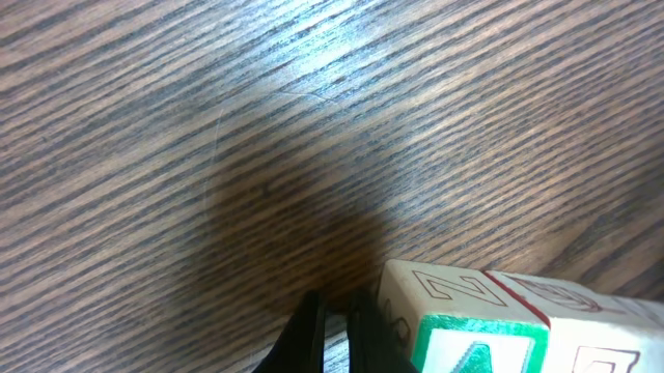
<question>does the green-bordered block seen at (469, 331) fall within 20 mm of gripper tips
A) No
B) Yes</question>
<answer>A) No</answer>
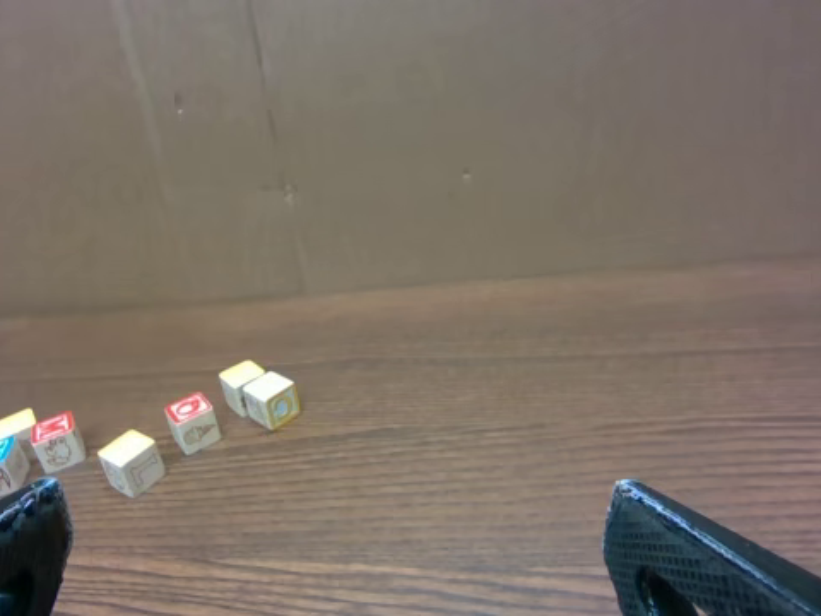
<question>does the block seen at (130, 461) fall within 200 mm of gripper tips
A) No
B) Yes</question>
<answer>A) No</answer>
